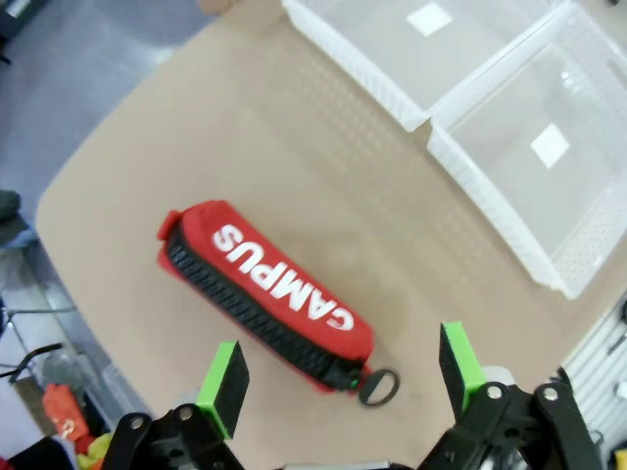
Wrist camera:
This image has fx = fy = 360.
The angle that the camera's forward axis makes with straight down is 5 degrees.
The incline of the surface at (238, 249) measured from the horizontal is 57 degrees.
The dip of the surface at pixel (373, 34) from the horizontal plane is 1 degree.
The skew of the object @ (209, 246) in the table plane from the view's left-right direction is 40 degrees.
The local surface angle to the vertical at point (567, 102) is 90 degrees.
